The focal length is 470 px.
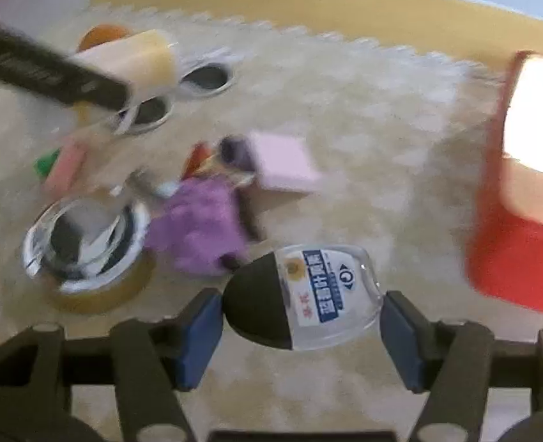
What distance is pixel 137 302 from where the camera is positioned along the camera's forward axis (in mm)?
255

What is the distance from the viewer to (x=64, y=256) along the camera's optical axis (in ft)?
0.80

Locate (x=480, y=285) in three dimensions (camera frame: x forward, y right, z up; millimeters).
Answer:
(249, 117, -38)

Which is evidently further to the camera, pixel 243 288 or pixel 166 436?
pixel 243 288

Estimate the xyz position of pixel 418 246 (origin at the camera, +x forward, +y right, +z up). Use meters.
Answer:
(0.274, 0.087, -0.016)

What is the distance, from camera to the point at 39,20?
50.7cm

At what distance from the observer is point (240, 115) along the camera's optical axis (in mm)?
360

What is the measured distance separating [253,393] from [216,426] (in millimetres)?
25

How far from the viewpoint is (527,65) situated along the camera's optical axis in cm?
31.0

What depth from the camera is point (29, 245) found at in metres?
0.25

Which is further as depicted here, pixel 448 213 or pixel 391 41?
pixel 391 41

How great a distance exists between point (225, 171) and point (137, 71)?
0.08 metres

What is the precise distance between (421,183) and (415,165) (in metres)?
0.02

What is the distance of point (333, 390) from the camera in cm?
22.0

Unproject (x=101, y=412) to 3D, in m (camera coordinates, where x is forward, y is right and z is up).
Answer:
(0.213, -0.085, -0.096)

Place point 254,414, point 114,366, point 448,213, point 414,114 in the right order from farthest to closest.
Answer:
point 414,114
point 448,213
point 254,414
point 114,366

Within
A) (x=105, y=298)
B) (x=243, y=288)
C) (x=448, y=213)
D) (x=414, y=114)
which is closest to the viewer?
(x=243, y=288)

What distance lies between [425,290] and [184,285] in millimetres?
134

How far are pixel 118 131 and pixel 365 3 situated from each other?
0.31 meters

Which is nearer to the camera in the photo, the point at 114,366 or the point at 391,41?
the point at 114,366

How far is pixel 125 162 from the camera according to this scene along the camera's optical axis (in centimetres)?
32.9

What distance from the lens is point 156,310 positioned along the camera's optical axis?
253mm

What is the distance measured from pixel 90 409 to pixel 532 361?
0.668 feet
